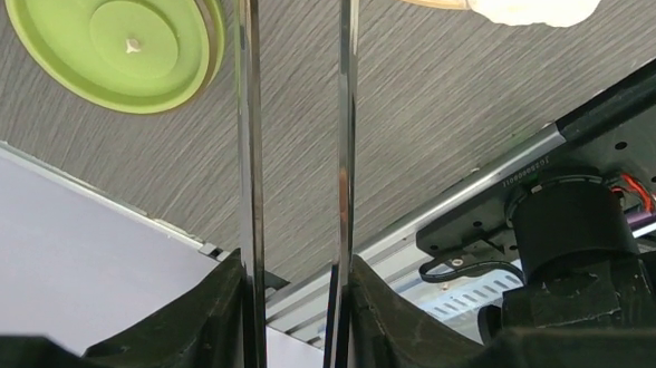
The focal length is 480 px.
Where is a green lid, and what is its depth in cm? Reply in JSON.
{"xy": [111, 0], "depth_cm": 24.0}
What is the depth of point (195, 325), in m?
0.08
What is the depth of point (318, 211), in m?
0.36
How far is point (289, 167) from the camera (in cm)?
33.2
